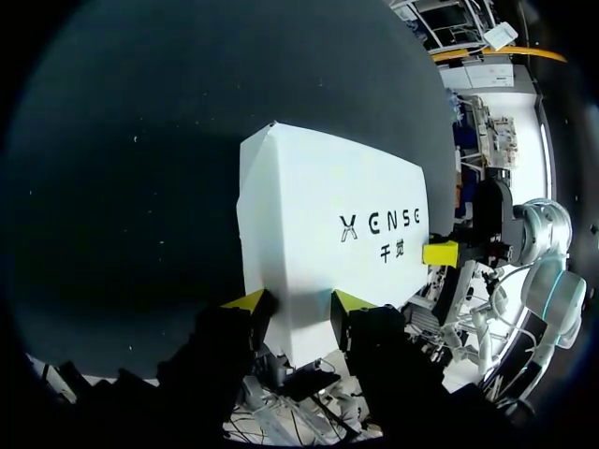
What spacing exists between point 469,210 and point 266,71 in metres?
4.59

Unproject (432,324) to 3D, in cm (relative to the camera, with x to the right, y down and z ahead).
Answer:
(121.1, 96.2, 133.0)

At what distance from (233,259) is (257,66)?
0.472 ft

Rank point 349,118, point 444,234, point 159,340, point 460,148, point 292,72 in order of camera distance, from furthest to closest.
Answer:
point 460,148 → point 444,234 → point 349,118 → point 292,72 → point 159,340

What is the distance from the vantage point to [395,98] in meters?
0.23

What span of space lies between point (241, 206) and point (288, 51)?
141 millimetres

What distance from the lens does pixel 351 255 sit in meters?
0.12

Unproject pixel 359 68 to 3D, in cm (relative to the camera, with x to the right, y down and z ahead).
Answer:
(7.0, -18.0, 17.8)

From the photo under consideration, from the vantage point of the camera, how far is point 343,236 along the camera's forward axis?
0.11 m

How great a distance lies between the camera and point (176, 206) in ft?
0.33

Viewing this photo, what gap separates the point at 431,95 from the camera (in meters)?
0.34

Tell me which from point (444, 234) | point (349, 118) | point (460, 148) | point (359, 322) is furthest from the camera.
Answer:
point (460, 148)

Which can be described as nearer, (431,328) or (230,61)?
(230,61)

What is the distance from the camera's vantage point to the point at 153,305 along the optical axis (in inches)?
3.70

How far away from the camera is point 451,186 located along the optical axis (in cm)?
44.6

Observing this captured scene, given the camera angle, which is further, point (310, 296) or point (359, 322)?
point (310, 296)

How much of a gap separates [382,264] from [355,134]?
12.7cm

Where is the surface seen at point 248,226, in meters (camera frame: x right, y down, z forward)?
(-0.030, 0.004, 0.112)

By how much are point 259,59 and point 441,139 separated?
0.46 metres

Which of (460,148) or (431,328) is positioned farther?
(460,148)

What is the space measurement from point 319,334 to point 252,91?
0.17 meters

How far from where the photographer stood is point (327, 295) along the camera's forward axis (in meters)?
0.10

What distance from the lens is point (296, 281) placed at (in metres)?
0.10
